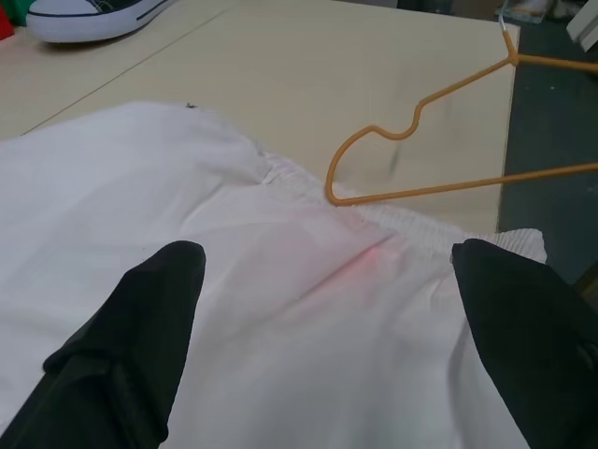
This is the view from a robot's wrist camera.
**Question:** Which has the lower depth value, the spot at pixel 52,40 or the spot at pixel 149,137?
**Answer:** The spot at pixel 149,137.

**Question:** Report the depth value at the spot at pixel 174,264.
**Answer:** 3.3 inches.

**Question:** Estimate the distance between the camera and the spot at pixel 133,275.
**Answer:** 3.1 inches.

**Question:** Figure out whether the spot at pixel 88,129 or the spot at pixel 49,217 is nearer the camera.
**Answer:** The spot at pixel 49,217.

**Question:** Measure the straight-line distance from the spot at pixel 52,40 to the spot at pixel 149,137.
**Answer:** 11.0 inches.

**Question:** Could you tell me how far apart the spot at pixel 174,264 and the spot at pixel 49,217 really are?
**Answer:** 6.6 inches.

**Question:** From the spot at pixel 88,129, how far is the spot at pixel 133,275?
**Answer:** 8.5 inches.

